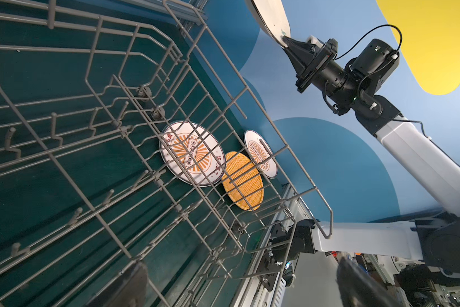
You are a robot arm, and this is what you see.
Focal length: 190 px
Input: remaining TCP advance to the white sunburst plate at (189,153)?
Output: Roughly 34.0 cm ahead of the tips.
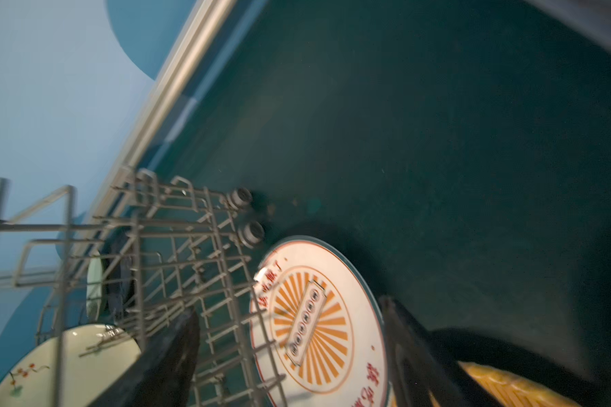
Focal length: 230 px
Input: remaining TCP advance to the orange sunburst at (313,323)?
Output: Roughly 9.0 cm ahead of the tips.
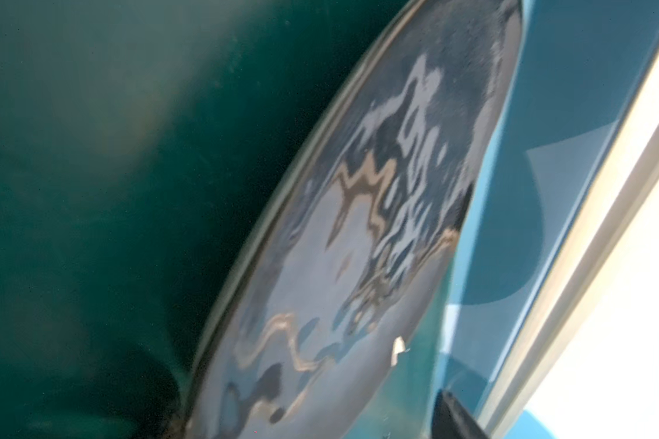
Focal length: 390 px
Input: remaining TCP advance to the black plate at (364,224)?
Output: Roughly 2.4 cm ahead of the tips.
